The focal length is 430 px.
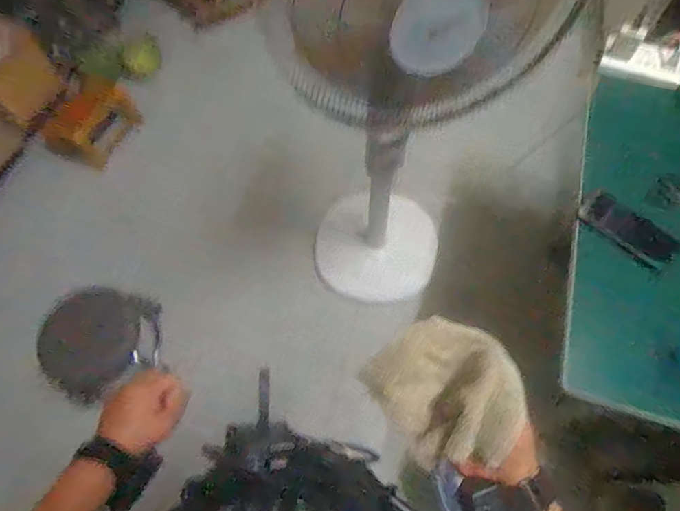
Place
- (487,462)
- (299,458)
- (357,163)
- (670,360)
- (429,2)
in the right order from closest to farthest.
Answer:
(487,462)
(299,458)
(429,2)
(670,360)
(357,163)

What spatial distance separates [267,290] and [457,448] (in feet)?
3.683

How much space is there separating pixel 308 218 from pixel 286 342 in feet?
1.494

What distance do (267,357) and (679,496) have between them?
3.681 feet

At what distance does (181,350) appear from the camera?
1.294 m

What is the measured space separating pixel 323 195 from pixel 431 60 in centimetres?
67.3

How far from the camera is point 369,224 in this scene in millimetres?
1403

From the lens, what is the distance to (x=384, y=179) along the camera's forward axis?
1.299 m

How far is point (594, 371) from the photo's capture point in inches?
37.54

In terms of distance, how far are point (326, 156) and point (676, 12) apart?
127.6 centimetres

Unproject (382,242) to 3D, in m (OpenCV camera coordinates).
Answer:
(0.143, -0.044, 1.451)

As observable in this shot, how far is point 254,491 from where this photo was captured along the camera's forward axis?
0.417m

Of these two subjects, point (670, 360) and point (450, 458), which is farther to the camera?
point (670, 360)

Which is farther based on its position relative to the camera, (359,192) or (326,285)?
(326,285)

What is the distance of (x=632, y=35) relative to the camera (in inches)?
34.67

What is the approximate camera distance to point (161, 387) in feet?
1.740

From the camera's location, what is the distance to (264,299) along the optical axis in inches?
56.69

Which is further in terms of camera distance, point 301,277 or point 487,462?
point 301,277

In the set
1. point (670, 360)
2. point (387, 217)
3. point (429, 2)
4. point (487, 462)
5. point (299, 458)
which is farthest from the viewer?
point (387, 217)

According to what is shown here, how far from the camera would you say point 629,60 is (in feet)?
3.053

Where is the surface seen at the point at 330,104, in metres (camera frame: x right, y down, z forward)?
(-0.022, -0.358, 1.026)

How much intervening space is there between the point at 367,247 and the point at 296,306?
31.2 centimetres

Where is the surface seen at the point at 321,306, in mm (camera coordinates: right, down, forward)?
(-63, 175, 1489)
